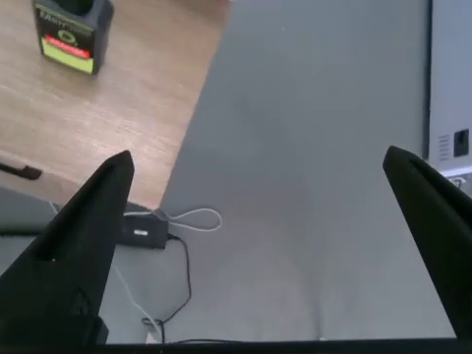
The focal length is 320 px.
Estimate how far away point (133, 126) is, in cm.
40.4
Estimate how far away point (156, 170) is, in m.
0.407
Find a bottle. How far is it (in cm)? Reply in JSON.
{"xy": [72, 21], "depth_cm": 29.4}
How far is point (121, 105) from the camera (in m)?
0.400
